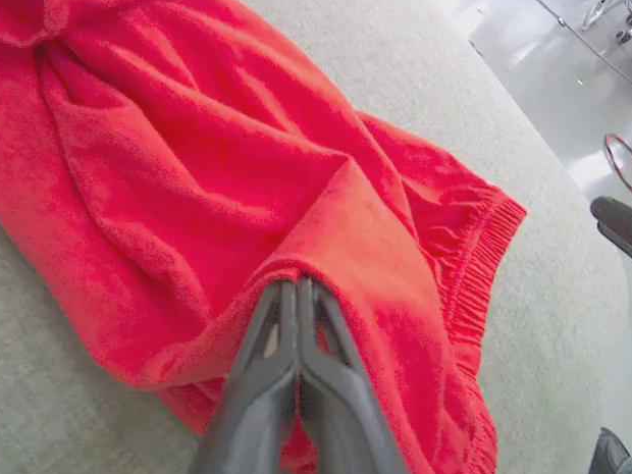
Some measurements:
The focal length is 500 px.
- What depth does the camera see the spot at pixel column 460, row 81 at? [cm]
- The spot at pixel column 460, row 81 sits about 40.9 centimeters away.
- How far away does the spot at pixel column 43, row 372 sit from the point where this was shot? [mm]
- About 125 millimeters.
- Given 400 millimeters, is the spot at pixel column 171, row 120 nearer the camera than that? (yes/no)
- Yes.
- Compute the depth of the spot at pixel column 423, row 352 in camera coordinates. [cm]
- The depth is 13.3 centimeters.
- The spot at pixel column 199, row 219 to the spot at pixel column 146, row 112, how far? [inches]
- Best guess: 1.6 inches.
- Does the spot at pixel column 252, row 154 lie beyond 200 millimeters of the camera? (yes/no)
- No.
